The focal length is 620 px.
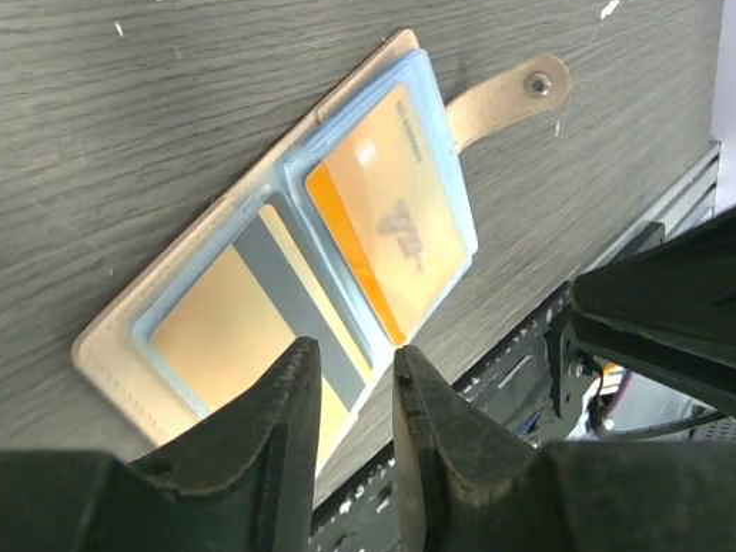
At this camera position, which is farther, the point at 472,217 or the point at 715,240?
the point at 472,217

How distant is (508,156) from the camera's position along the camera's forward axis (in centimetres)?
29.8

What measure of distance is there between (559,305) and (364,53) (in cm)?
22.9

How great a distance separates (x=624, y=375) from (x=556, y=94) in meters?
0.292

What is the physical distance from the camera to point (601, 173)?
1.300 feet

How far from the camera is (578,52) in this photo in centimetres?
33.8

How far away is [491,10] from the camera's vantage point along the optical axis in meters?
0.263

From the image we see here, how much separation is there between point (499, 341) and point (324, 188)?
0.175 meters

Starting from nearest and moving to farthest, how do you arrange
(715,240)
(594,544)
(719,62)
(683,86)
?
(594,544), (715,240), (683,86), (719,62)

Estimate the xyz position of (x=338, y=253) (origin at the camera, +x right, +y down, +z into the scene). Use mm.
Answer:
(-10, -7, 203)

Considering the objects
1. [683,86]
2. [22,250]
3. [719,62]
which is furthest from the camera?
[719,62]

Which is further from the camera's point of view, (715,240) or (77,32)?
(715,240)

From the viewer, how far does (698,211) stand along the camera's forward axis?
61.6 centimetres

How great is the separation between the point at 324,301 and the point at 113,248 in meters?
0.072

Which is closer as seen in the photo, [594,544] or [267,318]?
[594,544]

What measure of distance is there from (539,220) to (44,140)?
26.0 centimetres

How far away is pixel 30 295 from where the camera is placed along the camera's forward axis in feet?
0.454

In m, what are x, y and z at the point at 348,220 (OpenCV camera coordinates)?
(-0.006, -0.018, 0.203)

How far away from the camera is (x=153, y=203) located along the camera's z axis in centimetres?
15.8

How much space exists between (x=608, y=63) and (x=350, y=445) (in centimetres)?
27.9

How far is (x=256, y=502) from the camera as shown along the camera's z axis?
60mm

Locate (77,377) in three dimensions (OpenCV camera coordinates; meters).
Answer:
(-0.072, 0.025, 0.150)

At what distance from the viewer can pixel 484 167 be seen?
0.926 ft
